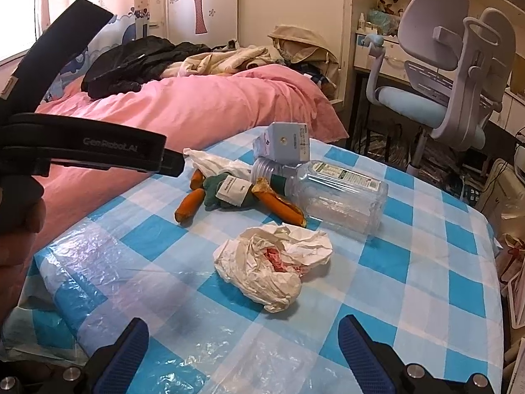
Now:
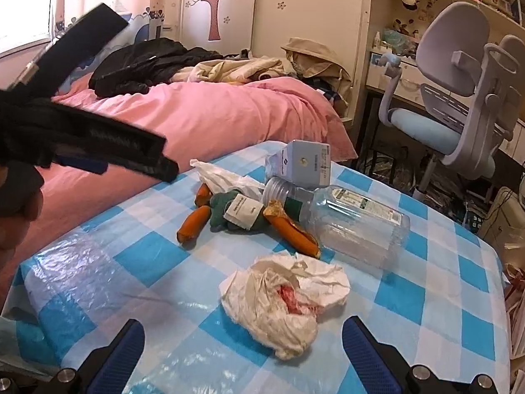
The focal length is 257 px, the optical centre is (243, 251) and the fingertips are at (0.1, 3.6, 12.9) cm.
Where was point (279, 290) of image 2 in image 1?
[265, 252]
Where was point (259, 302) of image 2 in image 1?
[247, 263]
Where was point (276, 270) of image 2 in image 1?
[262, 236]
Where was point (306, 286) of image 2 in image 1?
[292, 251]
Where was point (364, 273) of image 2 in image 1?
[349, 239]
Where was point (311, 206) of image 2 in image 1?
[294, 181]
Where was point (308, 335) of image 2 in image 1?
[292, 288]
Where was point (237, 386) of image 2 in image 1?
[232, 338]
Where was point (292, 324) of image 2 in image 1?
[277, 280]
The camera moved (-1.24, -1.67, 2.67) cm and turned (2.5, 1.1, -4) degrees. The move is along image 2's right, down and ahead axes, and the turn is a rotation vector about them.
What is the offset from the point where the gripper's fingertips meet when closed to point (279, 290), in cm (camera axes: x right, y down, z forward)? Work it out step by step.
Match in image 1: (265, 252)
Lens distortion: small
Corrected for the turn = (265, 252) rotated by (-2.5, -1.1, 4) degrees = (260, 265)
Parallax in y = 265 − 290 = -25 px
Pixels from centre = 265 − 251 = 14 px
Depth = (focal length × move down − pixels from centre × move ahead) / parallax = (257 × (-1.67) − 14 × 2.67) / (-25) = (-429.19 − 37.38) / (-25) = -466.57 / (-25) = 18.7 cm
Right of the camera = (x − centre x) × depth / focal length = (279 − 243) × 18.7 / 257 = 2.6 cm
Down from the camera = (y − centre y) × depth / focal length = (290 − 251) × 18.7 / 257 = 2.8 cm
Offset = (right, down, depth) − fingertips = (2.6, 2.8, 18.7) − (0.1, 3.6, 12.9) = (2.5, -0.8, 5.8) cm
Between the fingers? no
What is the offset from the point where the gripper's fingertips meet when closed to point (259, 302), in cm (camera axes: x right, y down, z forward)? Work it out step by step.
Match in image 1: (247, 263)
Lens distortion: small
Corrected for the turn = (247, 263) rotated by (-2.5, -1.1, 4) degrees = (241, 274)
Parallax in y = 274 − 302 = -28 px
Pixels from centre = 274 − 251 = 23 px
Depth = (focal length × move down − pixels from centre × move ahead) / parallax = (257 × (-1.67) − 23 × 2.67) / (-28) = (-429.19 − 61.41) / (-28) = -490.6 / (-28) = 17.5 cm
Right of the camera = (x − centre x) × depth / focal length = (259 − 243) × 17.5 / 257 = 1.1 cm
Down from the camera = (y − centre y) × depth / focal length = (302 − 251) × 17.5 / 257 = 3.5 cm
Offset = (right, down, depth) − fingertips = (1.1, 3.5, 17.5) − (0.1, 3.6, 12.9) = (1.0, -0.1, 4.6) cm
Between the fingers? no
